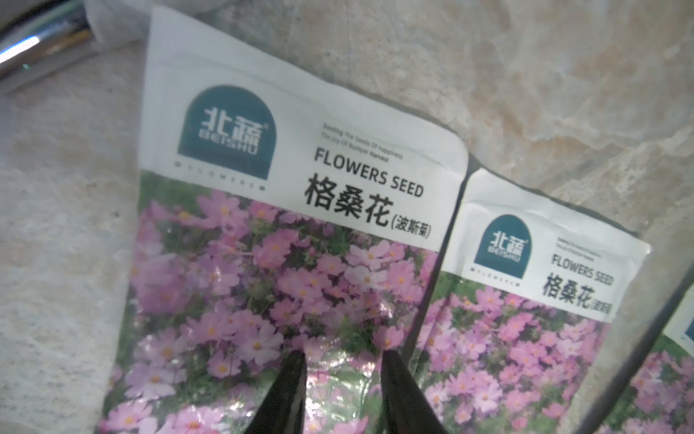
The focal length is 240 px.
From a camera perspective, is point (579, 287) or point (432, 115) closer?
point (432, 115)

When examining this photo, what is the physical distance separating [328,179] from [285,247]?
0.03 metres

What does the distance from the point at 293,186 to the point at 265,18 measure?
0.05 m

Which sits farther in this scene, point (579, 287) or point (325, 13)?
point (579, 287)

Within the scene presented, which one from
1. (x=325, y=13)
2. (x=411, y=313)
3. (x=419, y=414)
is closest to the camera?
(x=419, y=414)

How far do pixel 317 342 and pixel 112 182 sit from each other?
3.48 inches

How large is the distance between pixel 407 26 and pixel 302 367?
121 millimetres

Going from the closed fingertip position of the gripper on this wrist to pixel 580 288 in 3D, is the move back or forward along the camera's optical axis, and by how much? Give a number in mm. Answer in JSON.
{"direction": "forward", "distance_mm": 24}

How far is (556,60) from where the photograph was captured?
101 mm

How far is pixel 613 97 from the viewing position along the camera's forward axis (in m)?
0.11

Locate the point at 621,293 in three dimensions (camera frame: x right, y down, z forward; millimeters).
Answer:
(145, 36, 126)

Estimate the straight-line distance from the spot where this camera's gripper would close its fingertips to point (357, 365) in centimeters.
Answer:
1.3

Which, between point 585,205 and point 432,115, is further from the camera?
point 585,205

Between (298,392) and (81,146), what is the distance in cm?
10.0

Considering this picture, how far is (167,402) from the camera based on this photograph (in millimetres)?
91

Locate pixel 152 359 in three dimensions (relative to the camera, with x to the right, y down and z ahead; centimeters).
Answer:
(-6.9, 4.8, 8.8)

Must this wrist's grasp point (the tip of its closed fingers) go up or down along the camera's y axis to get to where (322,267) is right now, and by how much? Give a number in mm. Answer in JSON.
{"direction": "up", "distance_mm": 33}

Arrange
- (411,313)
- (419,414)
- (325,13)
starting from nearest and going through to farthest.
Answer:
1. (419,414)
2. (325,13)
3. (411,313)

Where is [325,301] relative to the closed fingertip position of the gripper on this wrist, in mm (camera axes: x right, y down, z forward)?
(-7, -20, 2)

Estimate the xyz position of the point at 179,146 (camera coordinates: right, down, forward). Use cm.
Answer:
(-5.3, -2.2, 7.8)

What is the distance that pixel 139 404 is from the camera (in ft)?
0.29

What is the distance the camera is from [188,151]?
0.08 meters

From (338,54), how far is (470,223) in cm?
8.1

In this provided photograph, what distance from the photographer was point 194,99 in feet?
0.25

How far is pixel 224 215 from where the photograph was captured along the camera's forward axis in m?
0.09

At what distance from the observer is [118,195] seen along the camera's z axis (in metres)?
0.08

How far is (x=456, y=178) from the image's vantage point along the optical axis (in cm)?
10.1
